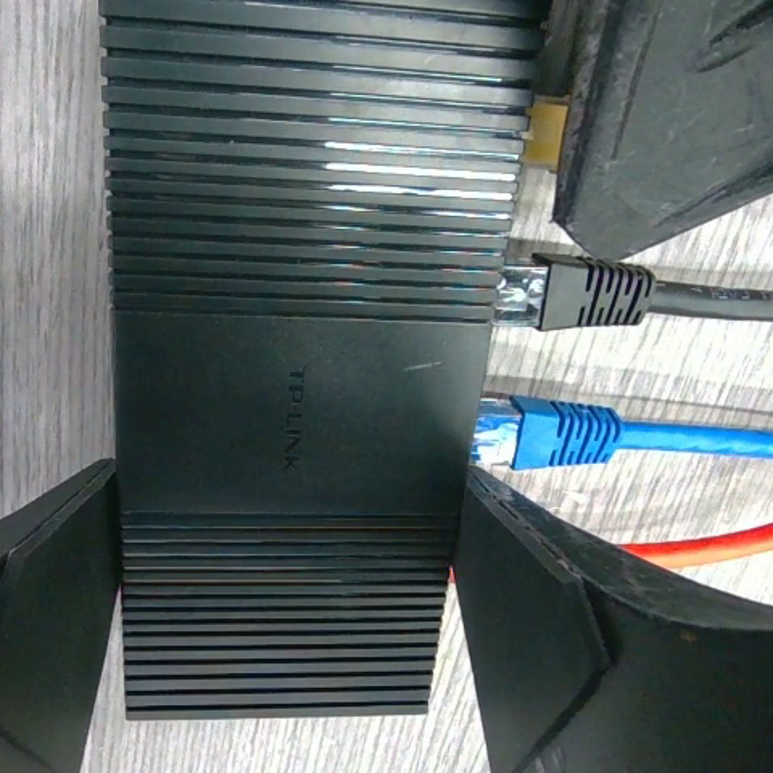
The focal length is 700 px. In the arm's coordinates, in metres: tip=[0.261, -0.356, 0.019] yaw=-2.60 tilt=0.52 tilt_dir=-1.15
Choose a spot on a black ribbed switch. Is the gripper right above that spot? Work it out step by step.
Black ribbed switch: at (284, 403)
Going straight down, the gripper lands at: (283, 473)
Gap right in the image ≈ -0.001 m
Gap up in the image ≈ 0.025 m
Image right, in the arm's axes = (cos(yaw), sin(yaw)) = (cos(-2.60), sin(-2.60)) = (-0.857, -0.516)
Image up, in the arm's axes = (-sin(yaw), cos(yaw)) = (0.516, -0.857)
Move = gap right × image right + gap up × image up = -0.001 × (-0.857, -0.516) + 0.025 × (0.516, -0.857) = (0.014, -0.021) m
Target = tip + move = (0.261, -0.356) + (0.014, -0.021) = (0.275, -0.377) m
Distance to move = √(0.014² + (-0.021)²) = 0.025 m
Lined up (within 0.02 m)? 0.025 ≥ 0.02, so no
